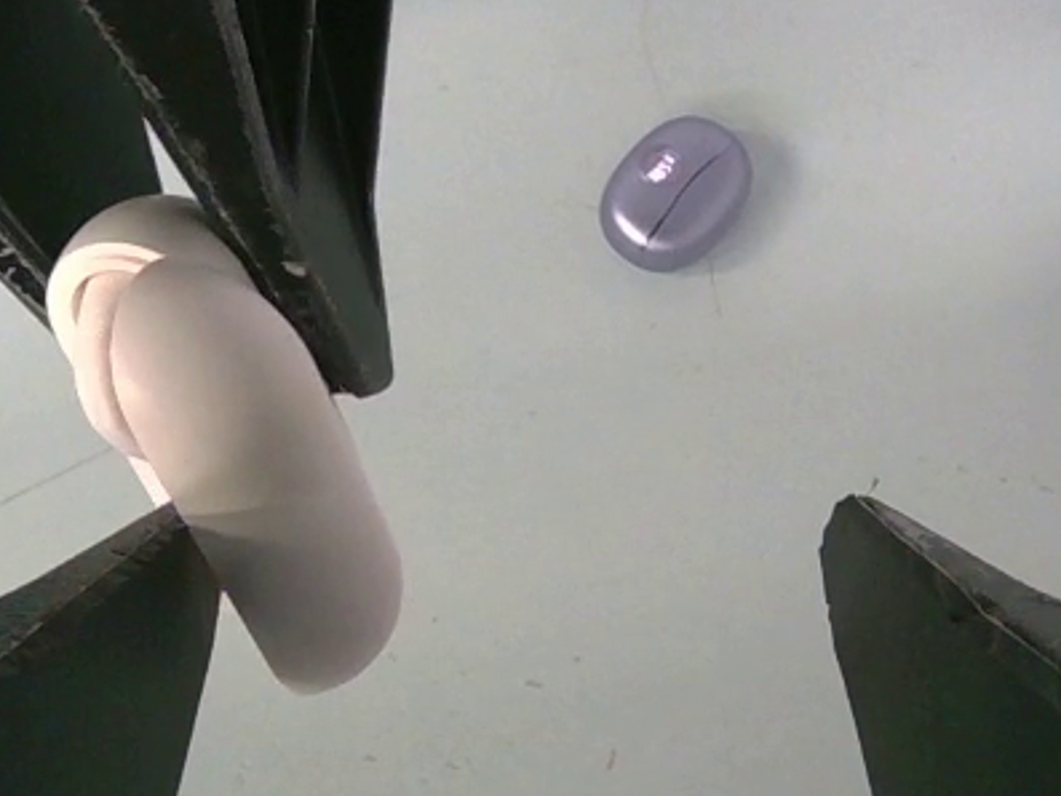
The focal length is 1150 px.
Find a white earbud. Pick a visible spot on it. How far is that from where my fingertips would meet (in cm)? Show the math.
Where the fingertips would meet: at (521, 522), depth: about 14.9 cm
White earbud: at (204, 396), depth: about 13.2 cm
Forward = object depth - fingertip depth = 13.2 - 14.9 = -1.7 cm
Right of the fingertips: about -3.6 cm
Down from the fingertips: about -1.6 cm
Distance = sqrt(forward^2 + right^2 + down^2) = sqrt((-1.7)^2 + (-3.6)^2 + (-1.6)^2) = 4.3 cm
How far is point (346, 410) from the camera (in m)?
0.437
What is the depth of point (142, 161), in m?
0.176
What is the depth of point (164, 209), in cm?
14.4
